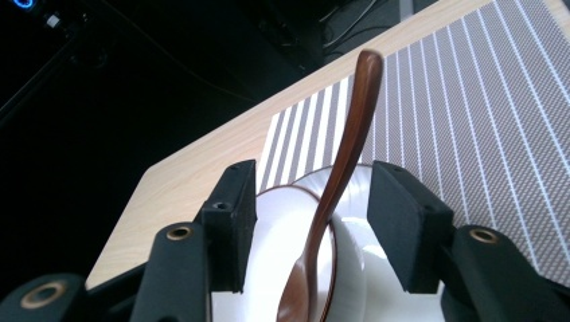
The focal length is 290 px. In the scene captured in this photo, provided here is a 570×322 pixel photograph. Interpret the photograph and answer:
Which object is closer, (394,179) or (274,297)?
(394,179)

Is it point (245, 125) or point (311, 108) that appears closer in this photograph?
point (311, 108)

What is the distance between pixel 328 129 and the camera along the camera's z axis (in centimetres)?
32.0

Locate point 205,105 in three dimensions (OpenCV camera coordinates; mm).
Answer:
(-446, -312, 1638)

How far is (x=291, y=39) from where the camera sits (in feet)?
5.391

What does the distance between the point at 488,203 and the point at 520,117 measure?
0.208ft

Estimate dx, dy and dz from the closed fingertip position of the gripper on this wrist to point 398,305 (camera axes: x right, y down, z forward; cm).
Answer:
(5.8, 7.8, 5.8)

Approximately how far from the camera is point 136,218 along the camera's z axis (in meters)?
0.607

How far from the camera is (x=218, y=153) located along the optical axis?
0.496m

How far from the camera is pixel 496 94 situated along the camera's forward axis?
0.208 metres

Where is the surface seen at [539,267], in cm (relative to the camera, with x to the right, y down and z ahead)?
(12.7, 5.3, 14.4)

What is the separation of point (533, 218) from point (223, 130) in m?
0.460

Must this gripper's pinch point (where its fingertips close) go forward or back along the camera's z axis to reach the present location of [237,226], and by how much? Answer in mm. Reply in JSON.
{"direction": "back", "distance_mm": 39}

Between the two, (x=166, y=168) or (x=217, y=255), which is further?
(x=166, y=168)

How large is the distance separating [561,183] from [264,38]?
1519 millimetres

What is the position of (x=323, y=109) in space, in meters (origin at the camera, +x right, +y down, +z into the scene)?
(0.046, -0.062, 0.351)

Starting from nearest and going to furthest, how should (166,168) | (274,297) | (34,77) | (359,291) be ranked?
1. (359,291)
2. (274,297)
3. (166,168)
4. (34,77)

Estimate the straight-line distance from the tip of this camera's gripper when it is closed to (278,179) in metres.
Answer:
0.223

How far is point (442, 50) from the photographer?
26.8cm

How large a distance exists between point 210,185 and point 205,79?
1.245 m

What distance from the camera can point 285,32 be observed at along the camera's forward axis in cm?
162.5

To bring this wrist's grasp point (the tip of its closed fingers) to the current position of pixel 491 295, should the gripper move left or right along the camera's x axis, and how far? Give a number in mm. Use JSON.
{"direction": "right", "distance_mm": 27}

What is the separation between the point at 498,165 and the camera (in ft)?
0.597

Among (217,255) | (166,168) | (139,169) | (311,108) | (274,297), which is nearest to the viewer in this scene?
(217,255)

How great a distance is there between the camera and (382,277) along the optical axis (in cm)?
18.5

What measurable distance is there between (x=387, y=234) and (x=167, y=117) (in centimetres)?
158.1

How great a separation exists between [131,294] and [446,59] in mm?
289
